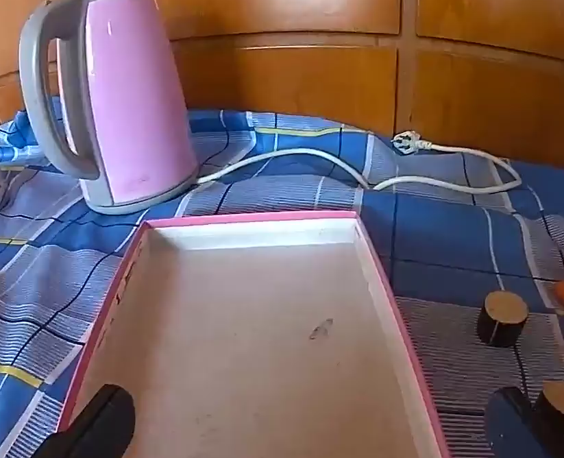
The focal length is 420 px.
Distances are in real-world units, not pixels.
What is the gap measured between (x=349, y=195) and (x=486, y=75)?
290mm

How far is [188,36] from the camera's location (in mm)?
560

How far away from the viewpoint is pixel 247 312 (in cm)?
29.2

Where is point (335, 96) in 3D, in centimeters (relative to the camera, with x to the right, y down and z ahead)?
(7.2, -18.5, 56.4)

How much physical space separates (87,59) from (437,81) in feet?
1.42

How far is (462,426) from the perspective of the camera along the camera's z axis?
0.20 meters

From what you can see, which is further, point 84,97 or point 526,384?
point 84,97

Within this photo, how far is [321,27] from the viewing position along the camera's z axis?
0.52 meters

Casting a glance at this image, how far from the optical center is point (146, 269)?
33.1 cm

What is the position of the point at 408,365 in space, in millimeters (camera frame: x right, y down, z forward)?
(70, 75, 217)

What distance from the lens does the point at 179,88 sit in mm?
443

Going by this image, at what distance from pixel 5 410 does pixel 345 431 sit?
0.22 m

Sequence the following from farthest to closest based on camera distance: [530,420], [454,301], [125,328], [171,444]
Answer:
[454,301]
[125,328]
[171,444]
[530,420]

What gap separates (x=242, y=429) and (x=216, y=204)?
0.835 ft

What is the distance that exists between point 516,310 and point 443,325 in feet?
0.18

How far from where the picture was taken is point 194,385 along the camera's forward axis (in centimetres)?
23.7

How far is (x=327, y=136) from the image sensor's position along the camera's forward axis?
564 millimetres

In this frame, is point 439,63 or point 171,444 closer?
point 171,444

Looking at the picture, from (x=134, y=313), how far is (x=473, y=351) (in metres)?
0.24

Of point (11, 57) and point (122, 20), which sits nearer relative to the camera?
point (122, 20)

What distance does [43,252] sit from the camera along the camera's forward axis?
385mm

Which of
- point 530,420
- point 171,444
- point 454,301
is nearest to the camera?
point 530,420

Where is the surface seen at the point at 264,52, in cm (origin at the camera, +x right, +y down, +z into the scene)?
(-2.6, -24.6, 55.2)
